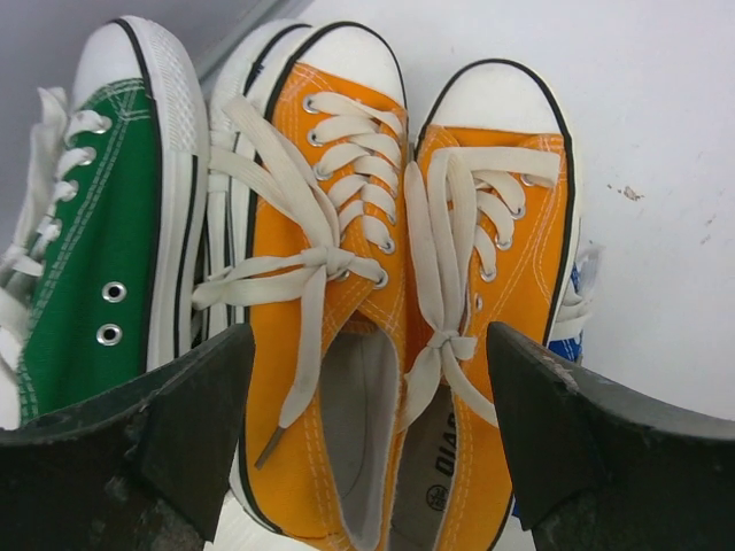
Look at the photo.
Q: Guess how far the point at (482,131) is from the lens. Round it.
A: Roughly 21 centimetres from the viewpoint.
Q: From the camera, how far is the point at (567,238)? Round it.
A: I'd say 21 centimetres.
Q: Please report the distance between the lens and the point at (717,98). Round it.
A: I'd estimate 34 centimetres.
Q: Measure how far the point at (482,131) and the point at (90,257) are from each other. Round it.
A: Around 18 centimetres.
Q: I'd like to know the distance between the point at (474,303) and the point at (717,98). Round it.
A: The distance is about 31 centimetres.
